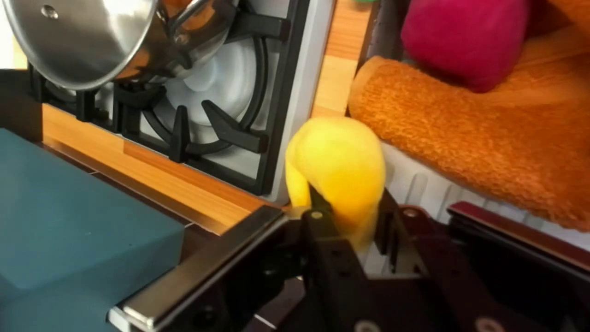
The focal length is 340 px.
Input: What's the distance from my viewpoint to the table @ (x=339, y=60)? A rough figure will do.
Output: 19 centimeters
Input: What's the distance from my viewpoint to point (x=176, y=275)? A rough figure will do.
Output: 9 centimeters
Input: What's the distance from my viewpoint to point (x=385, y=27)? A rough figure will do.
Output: 19 centimeters
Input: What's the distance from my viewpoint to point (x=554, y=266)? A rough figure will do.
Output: 11 centimeters
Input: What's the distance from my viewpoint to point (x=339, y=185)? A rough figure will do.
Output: 14 centimeters
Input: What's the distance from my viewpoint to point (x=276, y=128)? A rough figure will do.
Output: 20 centimeters
